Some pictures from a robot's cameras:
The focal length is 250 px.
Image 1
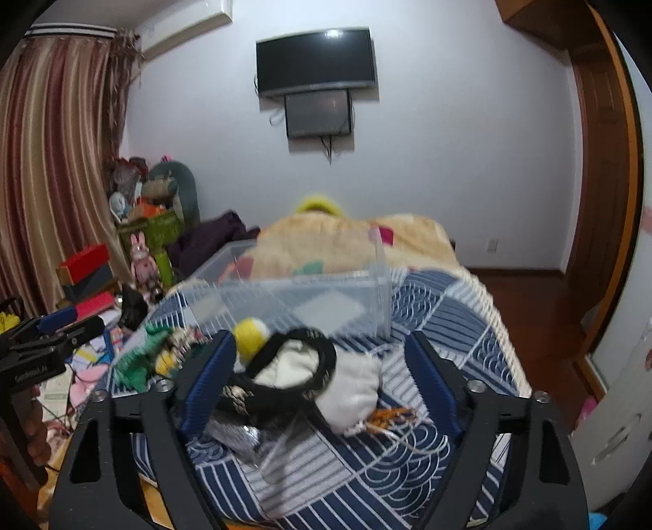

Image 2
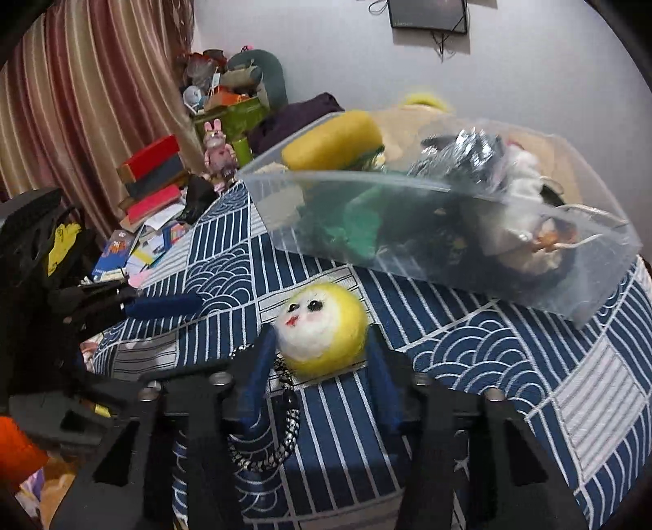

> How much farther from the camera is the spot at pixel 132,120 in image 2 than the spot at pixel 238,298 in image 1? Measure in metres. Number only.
0.81
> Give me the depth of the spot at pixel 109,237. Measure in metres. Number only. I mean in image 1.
1.32
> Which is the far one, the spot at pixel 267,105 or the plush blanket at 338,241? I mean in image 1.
spot at pixel 267,105
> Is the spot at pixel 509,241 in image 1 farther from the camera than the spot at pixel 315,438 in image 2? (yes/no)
Yes
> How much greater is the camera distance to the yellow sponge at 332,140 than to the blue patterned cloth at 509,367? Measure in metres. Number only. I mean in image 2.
0.03
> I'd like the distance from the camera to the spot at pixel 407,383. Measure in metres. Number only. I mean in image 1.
0.21
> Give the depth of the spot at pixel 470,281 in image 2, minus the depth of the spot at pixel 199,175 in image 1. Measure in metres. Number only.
-1.50
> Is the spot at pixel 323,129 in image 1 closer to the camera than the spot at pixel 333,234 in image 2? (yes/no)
No
